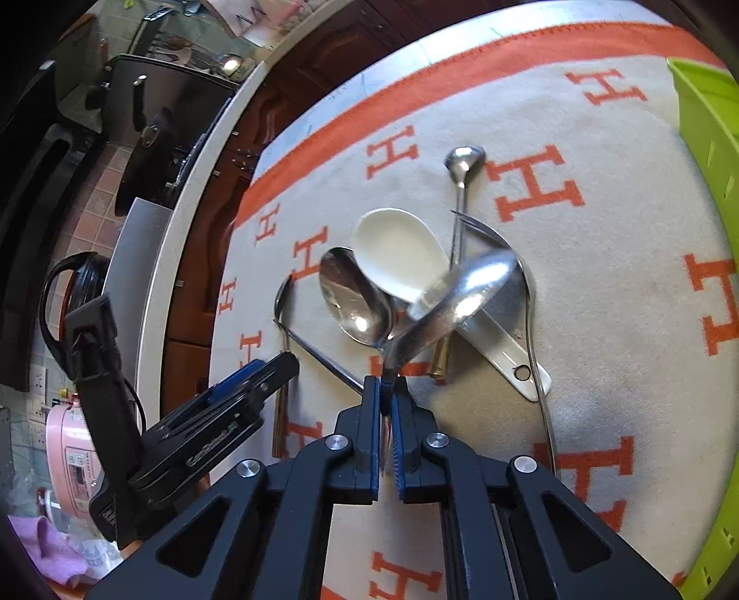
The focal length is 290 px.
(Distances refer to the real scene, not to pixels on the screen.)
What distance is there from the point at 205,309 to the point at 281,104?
0.606 meters

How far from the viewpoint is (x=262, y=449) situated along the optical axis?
20.4 centimetres

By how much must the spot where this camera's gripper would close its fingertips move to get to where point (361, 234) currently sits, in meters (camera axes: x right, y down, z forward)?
(-0.011, -0.075, 0.000)

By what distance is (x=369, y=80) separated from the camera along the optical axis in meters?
0.256

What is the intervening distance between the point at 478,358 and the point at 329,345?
3.79 inches

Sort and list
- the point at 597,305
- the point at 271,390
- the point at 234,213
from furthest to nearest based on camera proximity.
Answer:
1. the point at 234,213
2. the point at 271,390
3. the point at 597,305

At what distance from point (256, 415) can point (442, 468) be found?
0.120 metres

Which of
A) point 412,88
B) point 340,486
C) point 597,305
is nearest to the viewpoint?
point 340,486

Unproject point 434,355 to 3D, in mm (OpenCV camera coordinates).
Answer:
(23, 17, 124)

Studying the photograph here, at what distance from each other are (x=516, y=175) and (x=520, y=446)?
0.130 meters

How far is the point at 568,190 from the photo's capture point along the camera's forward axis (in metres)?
0.104

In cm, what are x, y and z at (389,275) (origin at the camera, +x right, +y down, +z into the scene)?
(0.3, -1.9, 12.8)

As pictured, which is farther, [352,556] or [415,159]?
[415,159]

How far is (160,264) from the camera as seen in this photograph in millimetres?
328

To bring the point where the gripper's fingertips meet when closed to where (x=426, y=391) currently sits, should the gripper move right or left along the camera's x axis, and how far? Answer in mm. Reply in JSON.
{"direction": "right", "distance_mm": 20}

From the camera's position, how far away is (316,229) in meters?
0.219

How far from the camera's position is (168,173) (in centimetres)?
53.1

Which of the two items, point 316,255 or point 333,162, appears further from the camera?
point 333,162

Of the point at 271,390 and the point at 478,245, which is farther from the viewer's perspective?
the point at 271,390

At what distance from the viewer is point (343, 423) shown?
0.090 metres

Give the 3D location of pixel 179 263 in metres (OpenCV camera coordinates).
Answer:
(-0.327, -0.087, 0.366)

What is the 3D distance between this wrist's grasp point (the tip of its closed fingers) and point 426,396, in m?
0.020

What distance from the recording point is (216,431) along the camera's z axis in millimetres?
117

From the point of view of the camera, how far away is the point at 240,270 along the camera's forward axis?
0.996 ft

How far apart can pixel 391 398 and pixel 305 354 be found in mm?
101

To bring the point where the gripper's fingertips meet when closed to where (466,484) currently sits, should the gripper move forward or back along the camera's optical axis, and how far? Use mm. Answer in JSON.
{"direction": "back", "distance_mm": 71}

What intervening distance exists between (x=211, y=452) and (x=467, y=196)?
0.610 feet
